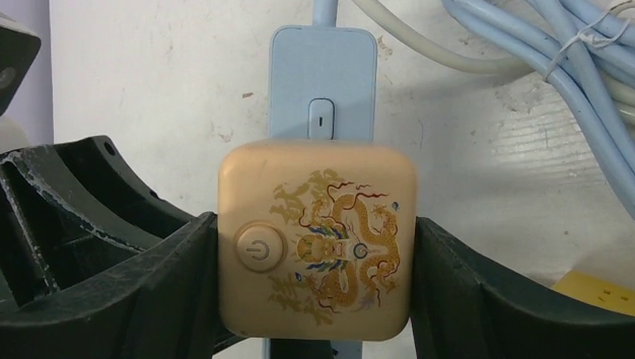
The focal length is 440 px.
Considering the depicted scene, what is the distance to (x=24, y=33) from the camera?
6.81 inches

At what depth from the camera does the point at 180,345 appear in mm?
104

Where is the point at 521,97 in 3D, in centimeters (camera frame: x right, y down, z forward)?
(10.5, -4.2, 22.3)

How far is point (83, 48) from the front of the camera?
21.71 inches

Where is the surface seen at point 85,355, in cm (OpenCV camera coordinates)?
(-3.3, 2.5, 6.2)

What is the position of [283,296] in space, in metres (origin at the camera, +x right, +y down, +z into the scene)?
(-0.009, 0.032, 0.123)

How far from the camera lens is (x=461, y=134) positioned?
0.244 m

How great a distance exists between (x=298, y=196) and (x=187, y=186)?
0.309m

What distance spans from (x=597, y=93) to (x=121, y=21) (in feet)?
1.575

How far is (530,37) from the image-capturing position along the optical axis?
19.0 centimetres

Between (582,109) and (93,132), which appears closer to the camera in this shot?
(582,109)

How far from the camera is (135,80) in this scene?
46.9 cm

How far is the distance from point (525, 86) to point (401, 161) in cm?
13.8

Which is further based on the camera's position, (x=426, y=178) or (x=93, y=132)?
(x=93, y=132)

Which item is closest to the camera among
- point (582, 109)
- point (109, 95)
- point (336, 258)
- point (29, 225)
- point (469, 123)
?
point (336, 258)

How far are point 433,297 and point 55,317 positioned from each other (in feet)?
0.278

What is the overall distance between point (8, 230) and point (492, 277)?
0.541 feet

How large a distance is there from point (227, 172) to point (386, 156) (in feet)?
0.144

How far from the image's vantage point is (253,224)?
0.399 feet

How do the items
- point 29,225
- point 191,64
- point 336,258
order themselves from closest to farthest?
point 336,258 < point 29,225 < point 191,64

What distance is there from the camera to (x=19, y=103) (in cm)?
60.5

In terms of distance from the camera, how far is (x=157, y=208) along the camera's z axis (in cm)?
20.7

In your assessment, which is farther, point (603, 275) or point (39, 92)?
point (39, 92)
